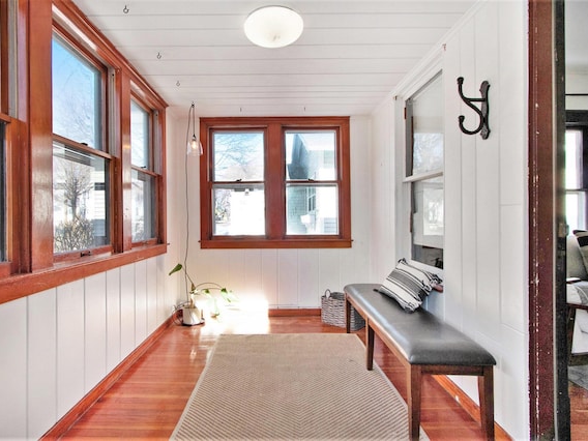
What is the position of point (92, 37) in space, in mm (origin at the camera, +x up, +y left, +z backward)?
(1127, 1244, -1820)

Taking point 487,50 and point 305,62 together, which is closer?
point 487,50

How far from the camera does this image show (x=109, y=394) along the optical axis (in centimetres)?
190

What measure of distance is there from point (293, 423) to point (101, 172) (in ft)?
6.68

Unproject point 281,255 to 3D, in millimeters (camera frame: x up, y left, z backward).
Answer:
(-405, 159, -3559)

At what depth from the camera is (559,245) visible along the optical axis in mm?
1305

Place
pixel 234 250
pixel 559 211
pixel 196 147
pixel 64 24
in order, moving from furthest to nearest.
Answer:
pixel 234 250 > pixel 196 147 > pixel 64 24 > pixel 559 211

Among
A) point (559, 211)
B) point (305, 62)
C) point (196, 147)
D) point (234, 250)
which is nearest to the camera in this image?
point (559, 211)

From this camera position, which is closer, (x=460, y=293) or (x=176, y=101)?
(x=460, y=293)

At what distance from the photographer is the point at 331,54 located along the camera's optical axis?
2.16m

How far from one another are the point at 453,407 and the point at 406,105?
7.78 feet

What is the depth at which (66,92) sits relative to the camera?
1734mm

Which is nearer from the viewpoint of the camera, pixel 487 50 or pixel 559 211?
pixel 559 211

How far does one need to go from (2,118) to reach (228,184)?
2.39 meters

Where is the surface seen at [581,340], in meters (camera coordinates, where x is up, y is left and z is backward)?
(-0.49, -1.18, -1.32)

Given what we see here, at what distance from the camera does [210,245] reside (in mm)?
3538

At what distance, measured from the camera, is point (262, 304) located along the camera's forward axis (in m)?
3.53

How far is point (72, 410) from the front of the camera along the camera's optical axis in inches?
63.8

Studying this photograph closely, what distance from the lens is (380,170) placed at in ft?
10.8

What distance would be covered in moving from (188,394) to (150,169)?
6.82ft

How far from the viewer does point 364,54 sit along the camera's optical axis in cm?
218

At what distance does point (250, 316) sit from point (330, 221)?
4.78ft

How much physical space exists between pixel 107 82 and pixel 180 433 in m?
2.33
